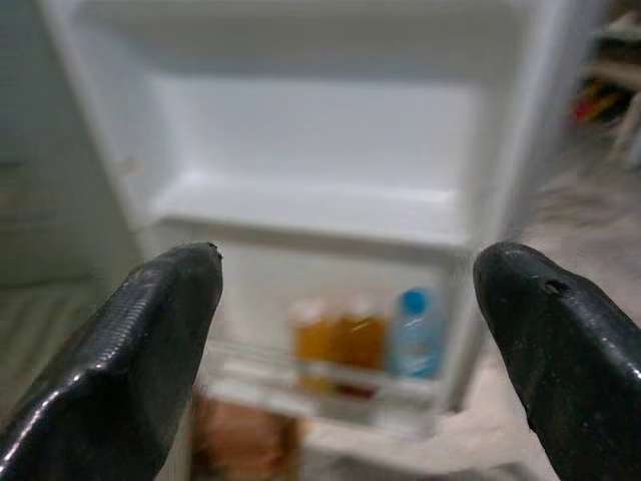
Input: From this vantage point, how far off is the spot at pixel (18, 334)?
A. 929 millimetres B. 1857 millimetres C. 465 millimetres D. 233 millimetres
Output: C.
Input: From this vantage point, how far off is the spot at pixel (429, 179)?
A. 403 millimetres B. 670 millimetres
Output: A.
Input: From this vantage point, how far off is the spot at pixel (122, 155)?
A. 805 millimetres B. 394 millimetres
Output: B.
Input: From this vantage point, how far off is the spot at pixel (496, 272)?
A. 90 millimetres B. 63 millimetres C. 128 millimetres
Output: A.
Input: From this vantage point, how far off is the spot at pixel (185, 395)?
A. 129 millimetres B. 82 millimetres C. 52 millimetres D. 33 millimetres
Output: B.
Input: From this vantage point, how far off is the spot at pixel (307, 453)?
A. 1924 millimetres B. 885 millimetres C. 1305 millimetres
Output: B.
